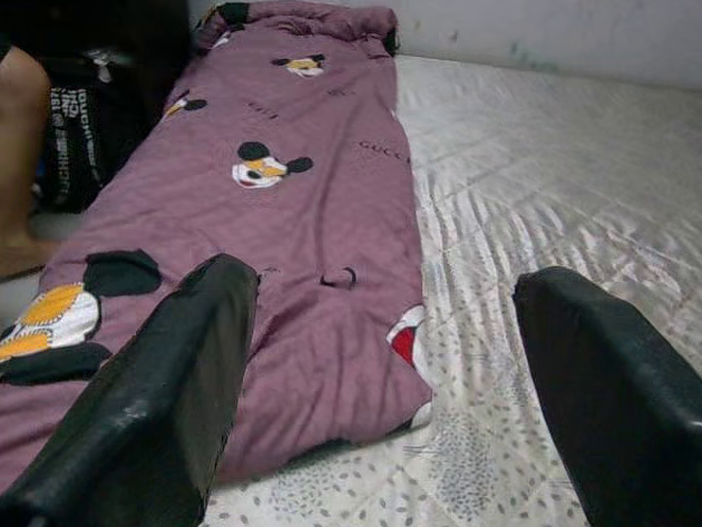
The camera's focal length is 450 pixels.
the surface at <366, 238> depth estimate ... 63.5 centimetres.
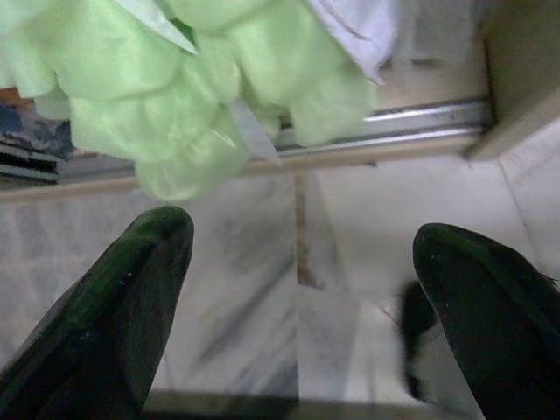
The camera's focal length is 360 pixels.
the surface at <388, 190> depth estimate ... 64.6 centimetres.
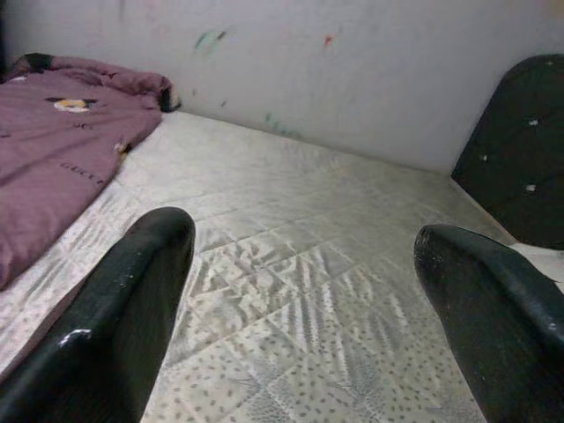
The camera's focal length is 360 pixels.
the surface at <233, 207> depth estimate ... 89.3 centimetres.
